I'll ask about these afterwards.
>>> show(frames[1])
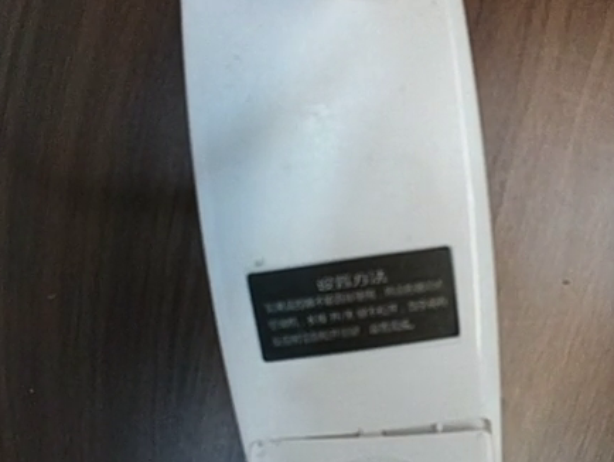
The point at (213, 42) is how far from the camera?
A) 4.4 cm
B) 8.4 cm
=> B)
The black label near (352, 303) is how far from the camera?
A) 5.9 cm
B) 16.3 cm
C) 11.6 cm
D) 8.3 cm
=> D)
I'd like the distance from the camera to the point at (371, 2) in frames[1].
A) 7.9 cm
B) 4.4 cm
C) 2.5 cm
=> A)
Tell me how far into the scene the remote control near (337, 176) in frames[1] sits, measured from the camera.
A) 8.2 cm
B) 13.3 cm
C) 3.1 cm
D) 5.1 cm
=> A)
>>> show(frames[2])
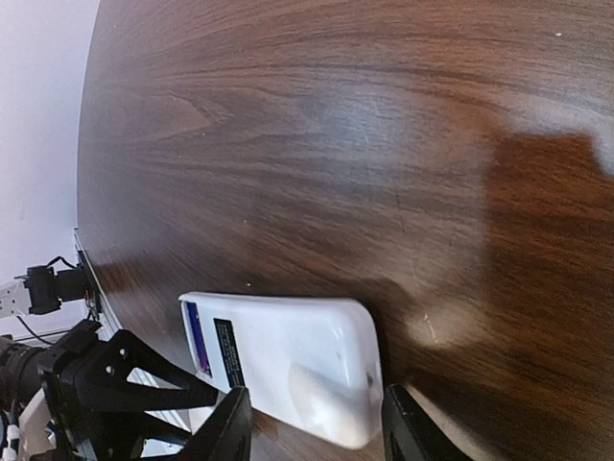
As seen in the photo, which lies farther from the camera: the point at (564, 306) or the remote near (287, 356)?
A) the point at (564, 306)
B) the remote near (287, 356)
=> B)
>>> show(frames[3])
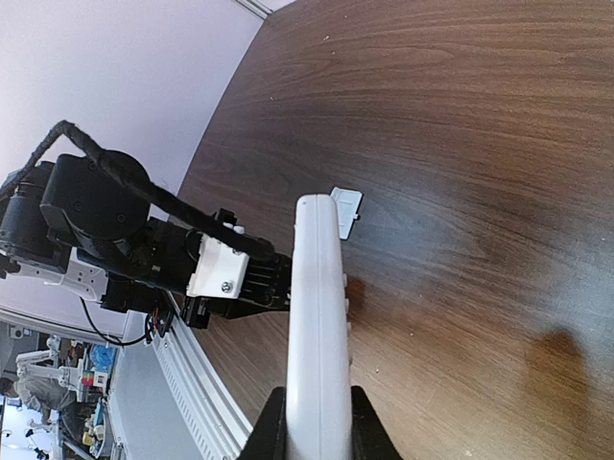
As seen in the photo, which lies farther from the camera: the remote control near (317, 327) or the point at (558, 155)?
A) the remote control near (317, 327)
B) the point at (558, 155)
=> B)
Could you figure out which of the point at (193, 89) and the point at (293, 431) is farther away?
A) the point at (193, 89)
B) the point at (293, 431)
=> A)
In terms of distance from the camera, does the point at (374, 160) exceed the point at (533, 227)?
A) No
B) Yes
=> B)
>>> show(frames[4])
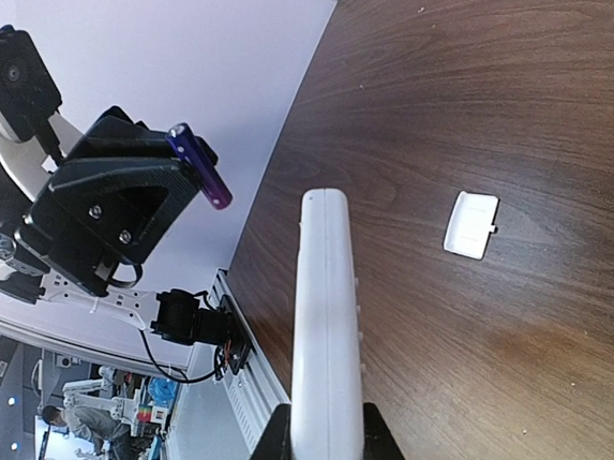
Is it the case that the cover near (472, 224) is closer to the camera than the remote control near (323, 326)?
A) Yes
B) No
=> B)
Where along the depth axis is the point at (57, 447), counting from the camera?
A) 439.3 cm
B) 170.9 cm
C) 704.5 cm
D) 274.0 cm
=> D)
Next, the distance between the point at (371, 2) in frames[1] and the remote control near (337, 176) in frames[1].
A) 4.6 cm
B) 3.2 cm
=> B)
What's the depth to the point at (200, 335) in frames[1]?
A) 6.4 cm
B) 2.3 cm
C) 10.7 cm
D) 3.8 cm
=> C)
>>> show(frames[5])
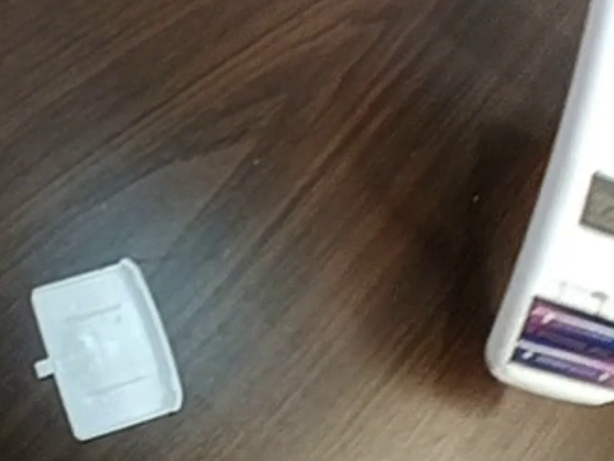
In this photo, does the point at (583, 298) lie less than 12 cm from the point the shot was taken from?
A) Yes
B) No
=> B)
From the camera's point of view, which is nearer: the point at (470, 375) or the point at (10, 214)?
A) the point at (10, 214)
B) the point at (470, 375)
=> A)
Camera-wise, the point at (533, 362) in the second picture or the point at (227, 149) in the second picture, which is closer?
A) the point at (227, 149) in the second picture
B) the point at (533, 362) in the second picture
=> B)
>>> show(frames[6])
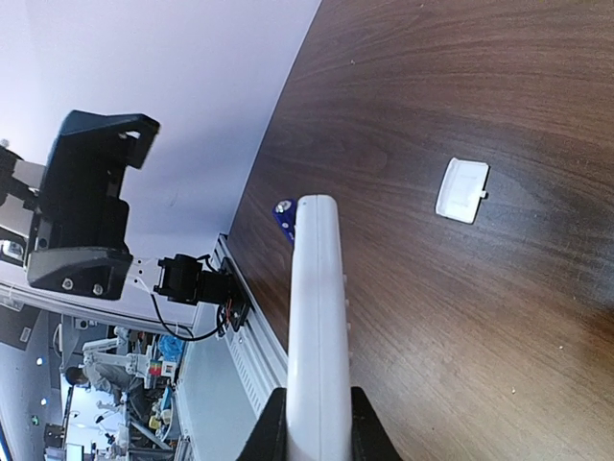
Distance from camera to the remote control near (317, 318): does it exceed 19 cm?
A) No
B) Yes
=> A)
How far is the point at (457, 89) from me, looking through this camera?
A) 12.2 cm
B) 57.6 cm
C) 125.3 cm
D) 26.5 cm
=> D)
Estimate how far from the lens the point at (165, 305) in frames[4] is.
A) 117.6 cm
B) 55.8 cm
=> B)
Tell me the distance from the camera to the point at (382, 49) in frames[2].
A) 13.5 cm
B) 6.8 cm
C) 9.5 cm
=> C)
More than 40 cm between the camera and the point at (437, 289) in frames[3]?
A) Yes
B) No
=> B)
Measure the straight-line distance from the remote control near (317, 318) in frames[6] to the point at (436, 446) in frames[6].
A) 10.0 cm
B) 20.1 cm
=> B)
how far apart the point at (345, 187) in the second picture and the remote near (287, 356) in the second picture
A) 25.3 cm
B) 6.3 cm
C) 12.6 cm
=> B)
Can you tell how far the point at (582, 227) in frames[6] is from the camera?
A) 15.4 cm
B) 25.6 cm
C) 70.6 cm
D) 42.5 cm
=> A)
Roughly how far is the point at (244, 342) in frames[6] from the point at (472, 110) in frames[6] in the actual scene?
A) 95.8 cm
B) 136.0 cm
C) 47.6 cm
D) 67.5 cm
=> C)
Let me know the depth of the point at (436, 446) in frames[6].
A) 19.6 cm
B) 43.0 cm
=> A)
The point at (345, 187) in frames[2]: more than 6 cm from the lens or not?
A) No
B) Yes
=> B)
